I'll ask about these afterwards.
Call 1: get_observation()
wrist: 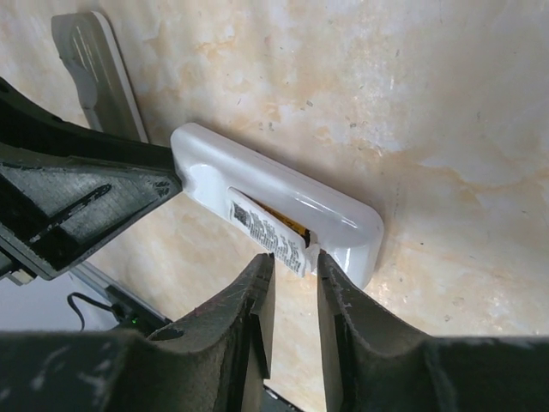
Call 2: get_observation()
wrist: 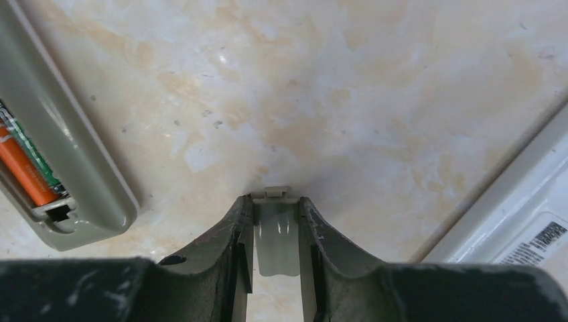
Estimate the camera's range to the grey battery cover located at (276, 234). About 15.2 centimeters
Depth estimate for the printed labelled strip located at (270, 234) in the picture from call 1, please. About 17.5 centimeters
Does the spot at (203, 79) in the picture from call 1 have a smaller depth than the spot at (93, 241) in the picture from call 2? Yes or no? No
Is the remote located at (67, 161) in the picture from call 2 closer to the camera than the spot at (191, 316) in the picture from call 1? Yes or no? No
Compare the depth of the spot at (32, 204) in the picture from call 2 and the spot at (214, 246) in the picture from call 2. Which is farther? The spot at (32, 204) in the picture from call 2
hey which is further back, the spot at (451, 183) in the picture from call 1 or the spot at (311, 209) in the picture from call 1 The spot at (311, 209) in the picture from call 1
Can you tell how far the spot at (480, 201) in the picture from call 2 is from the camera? About 14.7 centimeters
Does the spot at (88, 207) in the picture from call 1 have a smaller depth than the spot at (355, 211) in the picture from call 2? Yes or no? No
